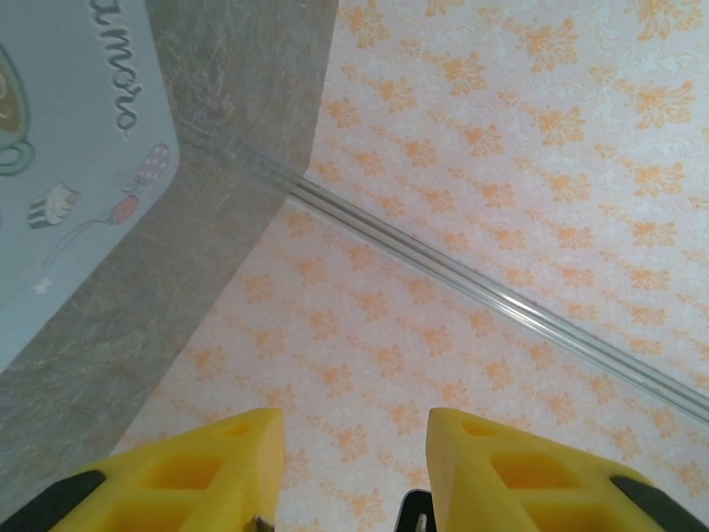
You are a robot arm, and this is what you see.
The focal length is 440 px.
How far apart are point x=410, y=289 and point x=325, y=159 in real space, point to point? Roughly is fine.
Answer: 27cm.
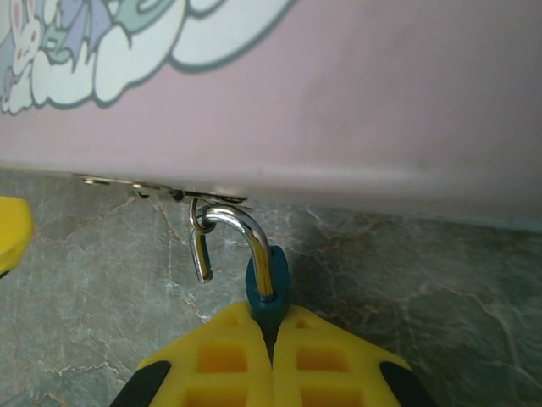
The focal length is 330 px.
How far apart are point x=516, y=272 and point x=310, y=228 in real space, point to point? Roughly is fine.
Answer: 6cm.
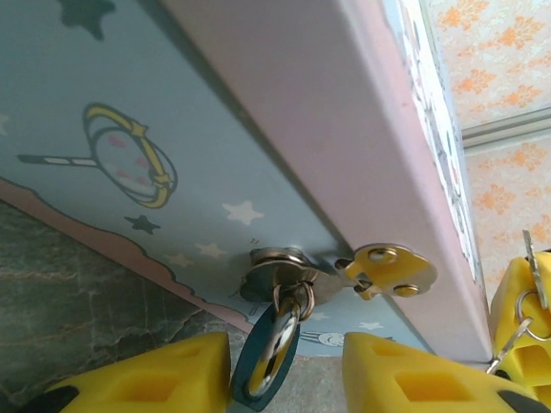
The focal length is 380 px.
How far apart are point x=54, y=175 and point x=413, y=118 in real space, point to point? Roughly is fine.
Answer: 6cm.
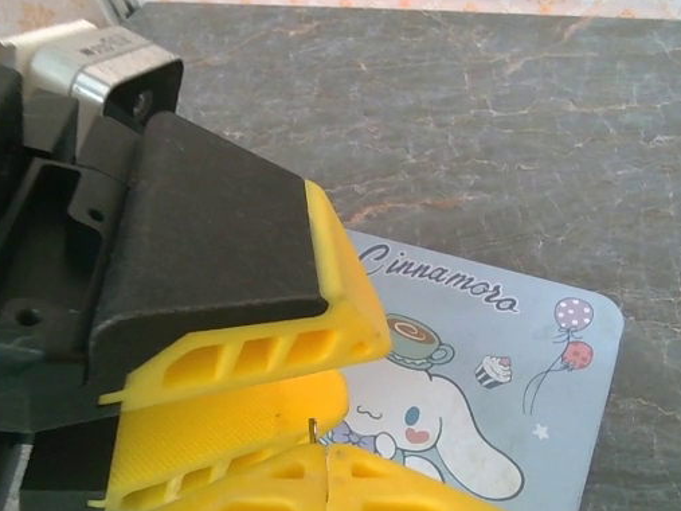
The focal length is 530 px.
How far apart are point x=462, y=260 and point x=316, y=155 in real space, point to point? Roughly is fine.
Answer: 22cm.
